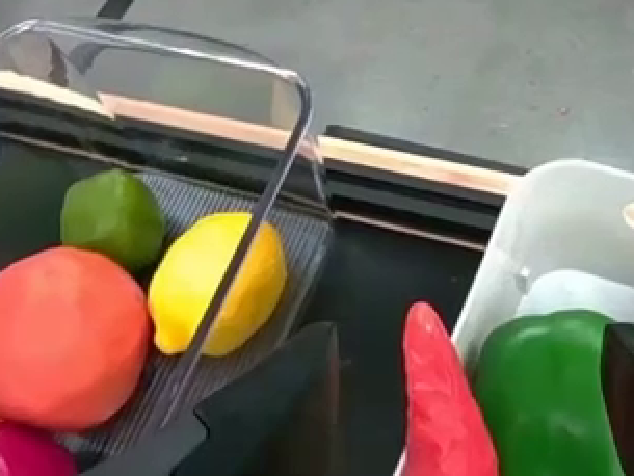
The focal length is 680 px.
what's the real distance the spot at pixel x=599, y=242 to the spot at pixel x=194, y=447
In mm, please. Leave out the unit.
230
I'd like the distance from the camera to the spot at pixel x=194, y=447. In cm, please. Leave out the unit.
6.8
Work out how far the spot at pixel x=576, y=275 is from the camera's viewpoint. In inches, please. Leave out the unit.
11.1
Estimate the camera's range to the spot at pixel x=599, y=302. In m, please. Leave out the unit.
0.276
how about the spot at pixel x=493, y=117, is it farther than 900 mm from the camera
yes
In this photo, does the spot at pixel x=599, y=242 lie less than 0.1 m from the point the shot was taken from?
no
